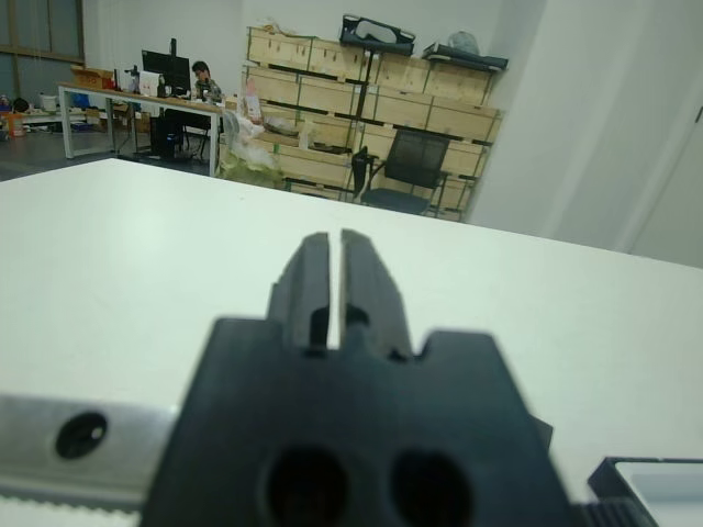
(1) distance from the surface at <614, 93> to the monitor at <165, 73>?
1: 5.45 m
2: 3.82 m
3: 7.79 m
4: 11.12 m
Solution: 2
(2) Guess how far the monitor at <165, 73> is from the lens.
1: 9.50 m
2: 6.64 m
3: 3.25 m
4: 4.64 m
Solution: 3
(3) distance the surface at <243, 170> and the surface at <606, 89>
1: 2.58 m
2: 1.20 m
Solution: 1
